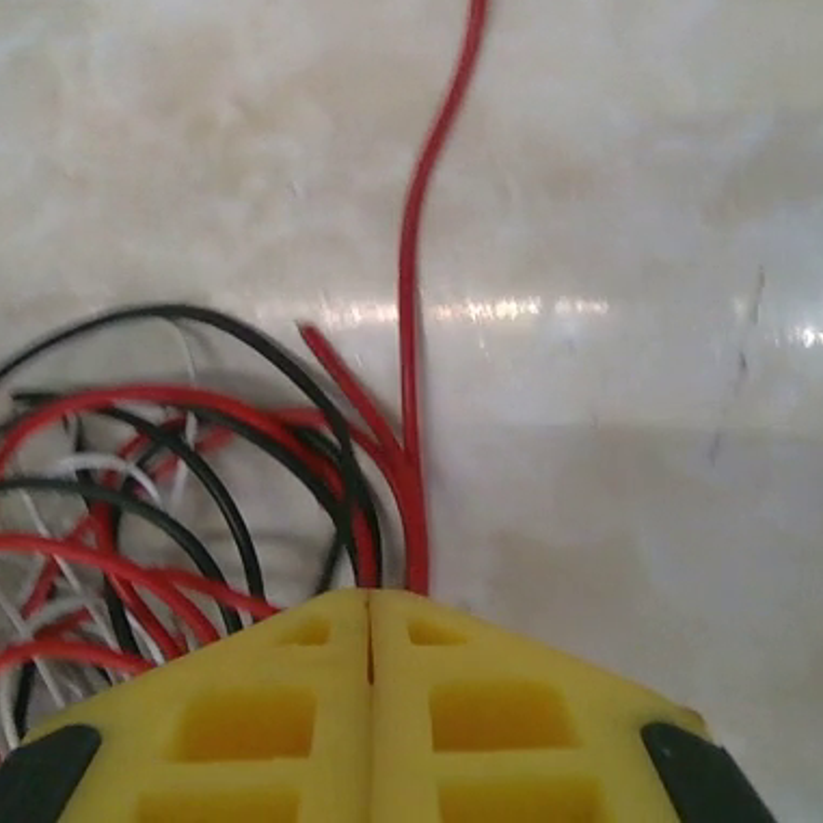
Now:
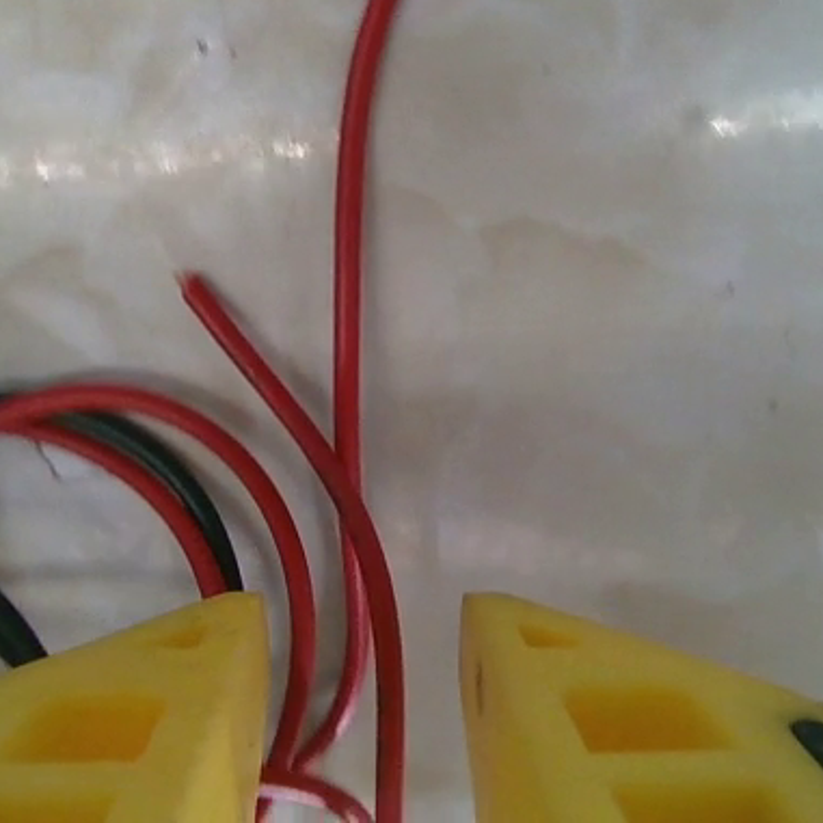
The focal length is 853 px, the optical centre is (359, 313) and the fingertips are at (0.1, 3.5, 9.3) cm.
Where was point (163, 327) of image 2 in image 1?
[286, 350]
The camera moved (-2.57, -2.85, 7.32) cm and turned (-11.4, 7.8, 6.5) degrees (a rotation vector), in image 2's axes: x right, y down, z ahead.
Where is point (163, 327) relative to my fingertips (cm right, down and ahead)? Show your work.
In image 1: (286, 350)
Lens distortion: small
With the camera's turn undone = (286, 350) rotated by (11.4, -7.8, -6.5) degrees = (160, 193)
Shift in y = 193 − 327 = -134 px
Pixels from centre = 193 − 313 = -120 px
Depth = (focal length × move down − pixels from centre × move ahead) / shift = (853 × (-2.85) − (-120) × 7.32) / (-134) = (-2431.05 − (-878.4)) / (-134) = -1552.65 / (-134) = 11.6 cm
Right of the camera = (x − centre x) × depth / focal length = (163 − 359) × 11.6 / 853 = -2.7 cm
Down from the camera = (y − centre y) × depth / focal length = (327 − 313) × 11.6 / 853 = 0.2 cm
From the fingertips = (right, down, depth) − fingertips = (-2.7, 0.2, 11.6) − (0.1, 3.5, 9.3) = (-2.8, -3.3, 2.3) cm
Would the fingertips close on that exact spot? no
